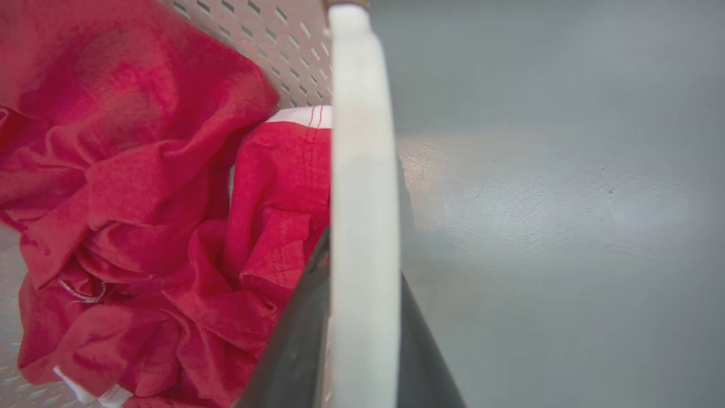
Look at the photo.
the surface at column 508, row 81 distance from the surface at column 486, row 120 (cm): 3
the surface at column 500, row 135 distance from the surface at column 244, row 304 (cm): 18
the surface at column 540, row 116 distance from the surface at column 230, row 335 (cm): 22
closer one (the surface at column 486, row 120, the surface at column 244, row 304): surface at column 244, row 304
the surface at column 500, row 135 camera depth (cm): 18
farther item, the surface at column 508, row 81 vs the surface at column 230, row 335: surface at column 508, row 81
the surface at column 540, row 116 distance from viewpoint (cm): 17
